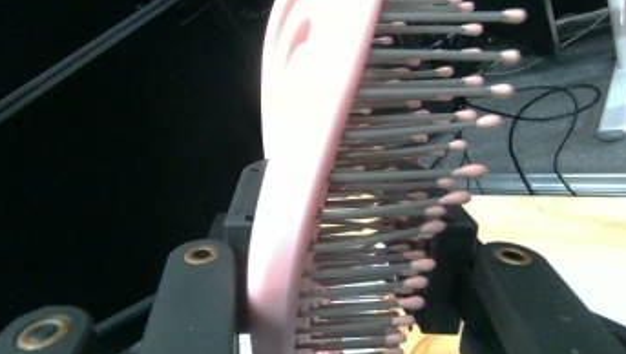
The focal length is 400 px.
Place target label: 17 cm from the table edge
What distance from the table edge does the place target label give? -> 17 cm
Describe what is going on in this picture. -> A pink hairbrush with grey, pink-tipped bristles stands upright between the black jaws of a gripper. Behind it are a light wooden surface, a dark area on the left, and a grey floor with black cables.
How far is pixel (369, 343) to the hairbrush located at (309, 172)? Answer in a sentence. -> Pixel (369, 343) and the hairbrush located at (309, 172) sit about 1.6 inches from each other.
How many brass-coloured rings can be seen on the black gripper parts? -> Three.
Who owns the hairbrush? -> The photo can't tell me that.
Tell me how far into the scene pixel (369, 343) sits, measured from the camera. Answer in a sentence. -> Measured from the camera, pixel (369, 343) is 3.2 inches away.
